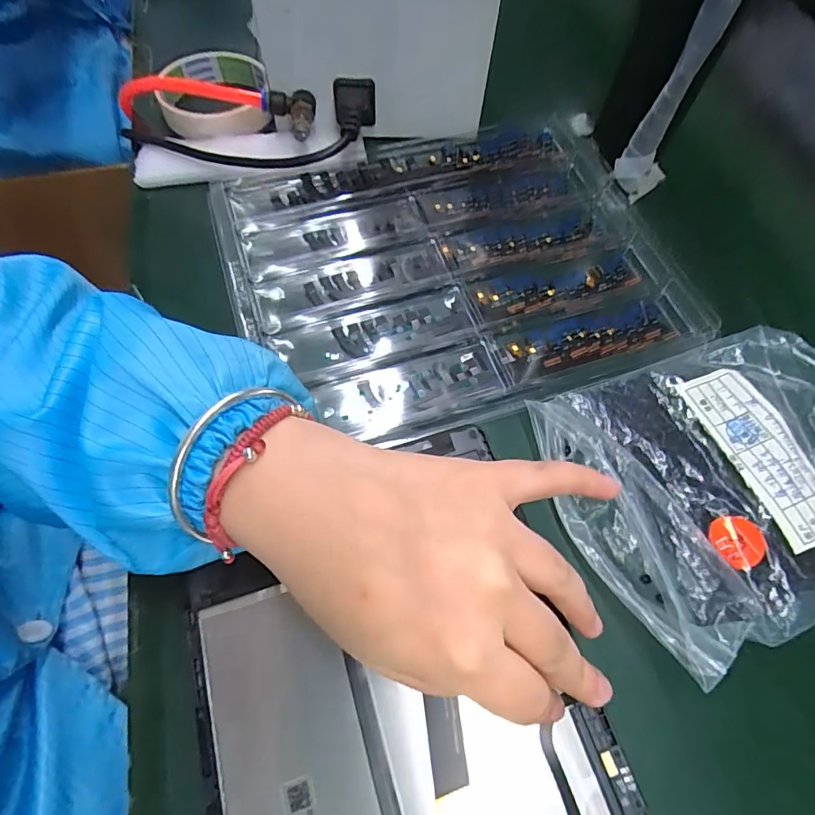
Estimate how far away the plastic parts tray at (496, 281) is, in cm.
31.9
